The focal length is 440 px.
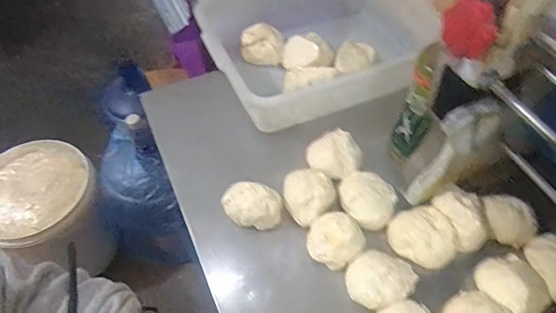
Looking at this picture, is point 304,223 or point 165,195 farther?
point 165,195

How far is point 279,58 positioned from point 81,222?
2.321 ft

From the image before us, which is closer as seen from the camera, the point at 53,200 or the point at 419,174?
the point at 419,174

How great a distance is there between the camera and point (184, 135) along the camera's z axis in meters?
0.709

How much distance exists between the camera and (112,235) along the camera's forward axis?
114.0 centimetres

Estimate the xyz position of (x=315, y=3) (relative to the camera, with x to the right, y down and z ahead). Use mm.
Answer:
(69, -280, 797)

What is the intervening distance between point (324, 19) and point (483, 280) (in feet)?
1.770

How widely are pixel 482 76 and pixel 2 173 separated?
120.8 centimetres

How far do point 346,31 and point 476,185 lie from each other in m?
0.396

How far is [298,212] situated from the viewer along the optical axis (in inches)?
21.89

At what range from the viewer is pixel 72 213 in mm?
1105

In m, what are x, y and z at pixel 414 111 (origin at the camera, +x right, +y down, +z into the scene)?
(0.177, -0.058, 0.565)

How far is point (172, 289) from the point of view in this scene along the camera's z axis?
1.282 metres

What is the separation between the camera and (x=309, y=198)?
0.558 meters

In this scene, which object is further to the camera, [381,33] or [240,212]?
[381,33]

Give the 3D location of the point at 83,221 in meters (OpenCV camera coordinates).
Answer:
(-0.495, 0.164, 1.108)

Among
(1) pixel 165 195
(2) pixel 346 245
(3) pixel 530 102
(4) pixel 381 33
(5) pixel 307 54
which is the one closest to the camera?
(3) pixel 530 102

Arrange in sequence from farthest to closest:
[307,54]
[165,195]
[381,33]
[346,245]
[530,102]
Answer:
[165,195] → [381,33] → [307,54] → [346,245] → [530,102]

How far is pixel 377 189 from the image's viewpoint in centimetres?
57.6

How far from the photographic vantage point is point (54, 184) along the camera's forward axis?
3.649ft

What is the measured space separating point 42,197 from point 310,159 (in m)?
0.814

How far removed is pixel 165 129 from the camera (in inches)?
27.96

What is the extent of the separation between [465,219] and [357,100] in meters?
0.239
